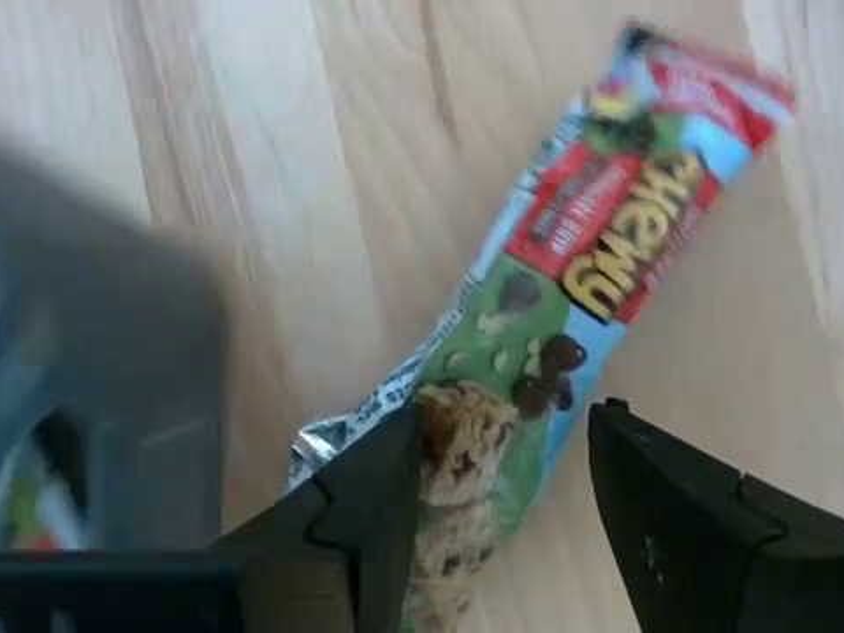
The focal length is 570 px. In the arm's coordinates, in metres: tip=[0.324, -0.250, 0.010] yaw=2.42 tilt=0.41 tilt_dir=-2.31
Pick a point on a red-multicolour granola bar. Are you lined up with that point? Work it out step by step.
Red-multicolour granola bar: at (586, 301)
Spot straight below the gripper: (500, 421)
Error right in the picture ≈ 0.016 m
Error up in the picture ≈ 0.022 m
Picture right, in the arm's axes = (cos(yaw), sin(yaw)) = (cos(2.42), sin(2.42)) = (-0.751, 0.661)
Picture up, in the arm's axes = (-sin(yaw), cos(yaw)) = (-0.661, -0.751)
Move = error right * picture right + error up * picture up = 0.016 * (-0.751, 0.661) + 0.022 * (-0.661, -0.751) = (-0.027, -0.006) m
Target = tip + move = (0.324, -0.250) + (-0.027, -0.006) = (0.297, -0.256) m
Length of the move = sqrt((-0.027)^2 + (-0.006)^2) = 0.028 m
Lined up (within 0.02 m)? 0.028 >= 0.02, so no
